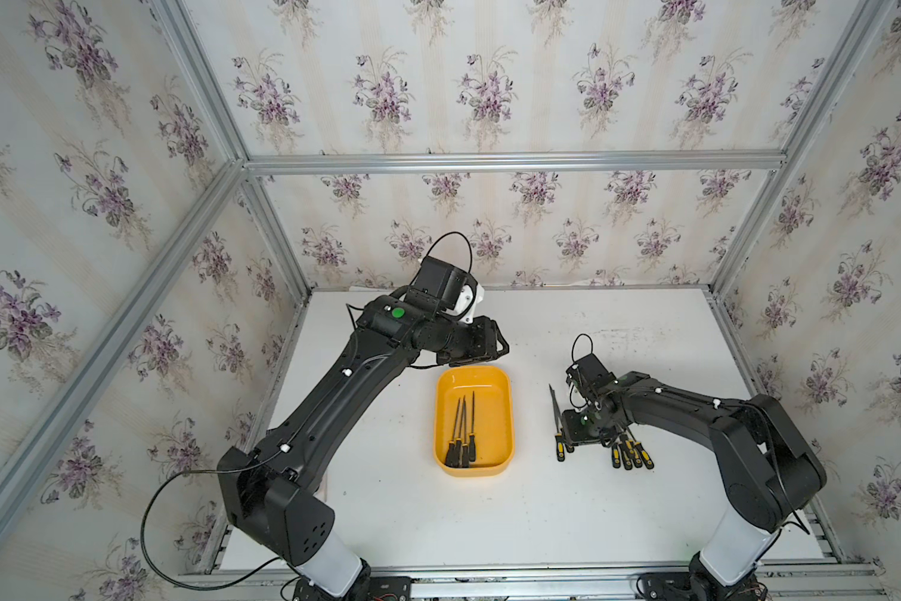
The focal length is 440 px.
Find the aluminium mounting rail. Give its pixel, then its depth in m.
(581, 598), 0.764 m
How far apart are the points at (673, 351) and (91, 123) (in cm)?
119.0
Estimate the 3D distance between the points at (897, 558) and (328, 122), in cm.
135.9
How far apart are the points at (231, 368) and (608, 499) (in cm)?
84.3
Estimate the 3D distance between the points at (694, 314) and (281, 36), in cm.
112.9
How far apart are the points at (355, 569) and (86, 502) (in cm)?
38.7
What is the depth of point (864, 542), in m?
0.800
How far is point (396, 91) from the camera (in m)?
0.876
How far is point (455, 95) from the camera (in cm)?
88.8
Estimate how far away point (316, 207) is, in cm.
106.9
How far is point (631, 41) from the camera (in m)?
0.823
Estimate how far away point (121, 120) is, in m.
0.676
